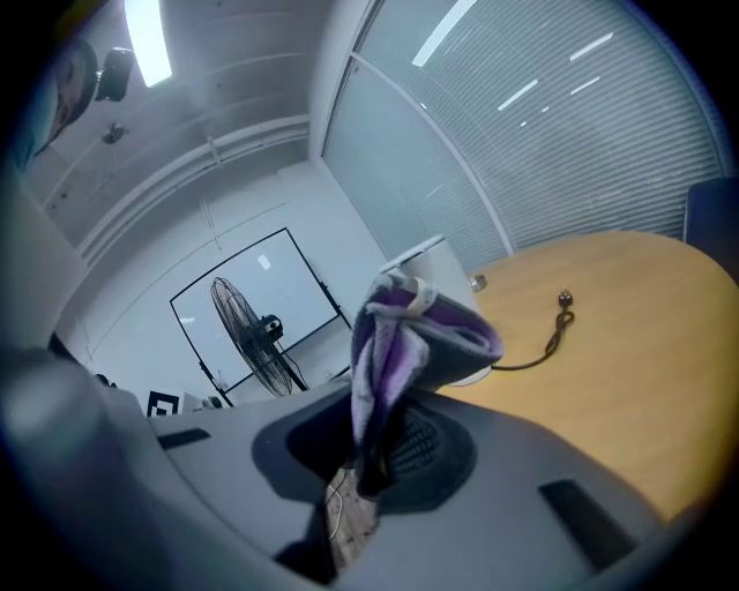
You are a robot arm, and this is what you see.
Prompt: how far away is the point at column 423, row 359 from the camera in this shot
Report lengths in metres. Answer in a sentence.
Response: From where the picture was taken, the point at column 423, row 359 is about 0.070 metres away.

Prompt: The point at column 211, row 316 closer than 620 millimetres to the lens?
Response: No.

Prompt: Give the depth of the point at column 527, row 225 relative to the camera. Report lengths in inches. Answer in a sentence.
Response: In this image, the depth of the point at column 527, row 225 is roughly 24.9 inches.

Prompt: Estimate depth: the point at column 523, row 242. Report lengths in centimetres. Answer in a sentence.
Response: Along the camera's viewing axis, the point at column 523, row 242 is 68.9 centimetres out.

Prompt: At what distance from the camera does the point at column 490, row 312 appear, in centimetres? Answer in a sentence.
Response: Relative to the camera, the point at column 490, row 312 sits at a depth of 45.6 centimetres.

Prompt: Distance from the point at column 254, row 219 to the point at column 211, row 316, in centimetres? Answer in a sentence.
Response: The distance of the point at column 211, row 316 from the point at column 254, row 219 is about 110.3 centimetres.

